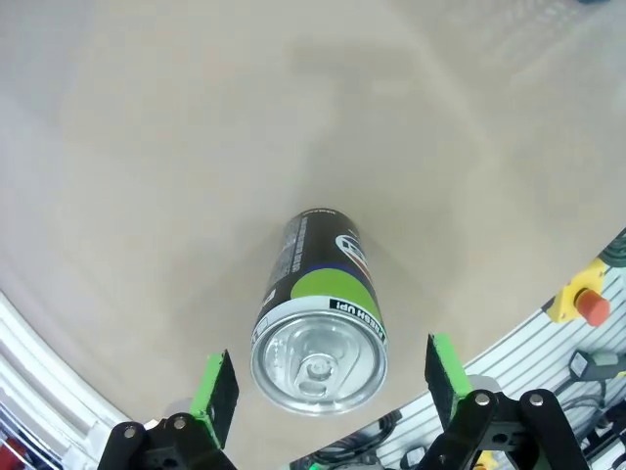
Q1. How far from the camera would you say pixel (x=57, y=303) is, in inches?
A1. 11.3 inches

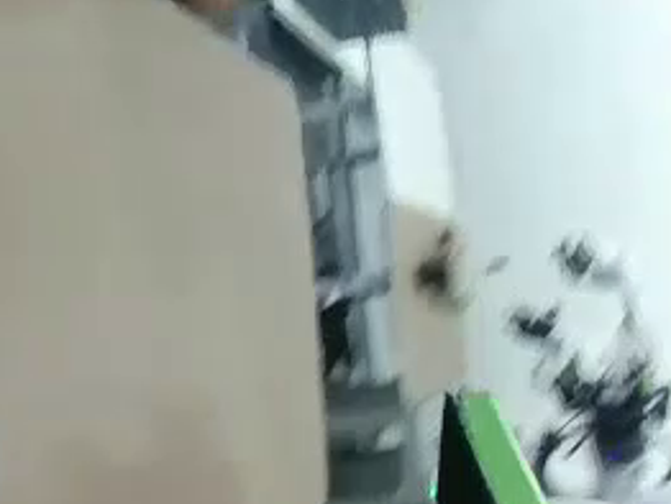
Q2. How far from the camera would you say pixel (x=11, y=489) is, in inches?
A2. 23.8 inches

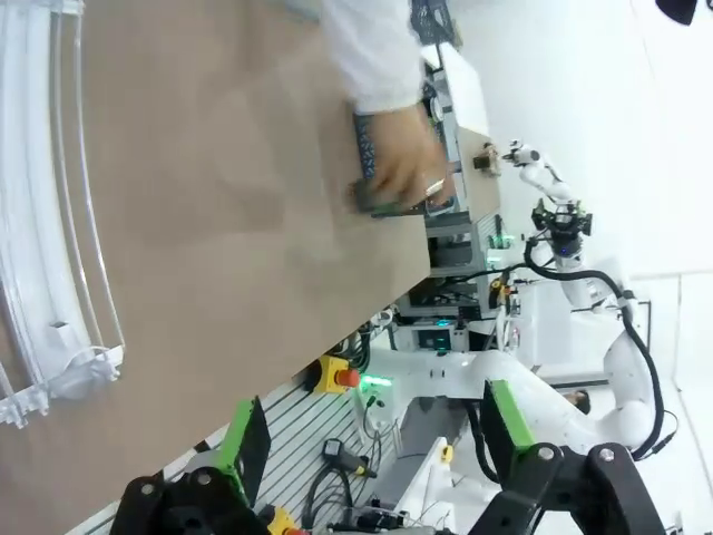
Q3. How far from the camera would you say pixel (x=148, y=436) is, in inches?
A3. 14.2 inches

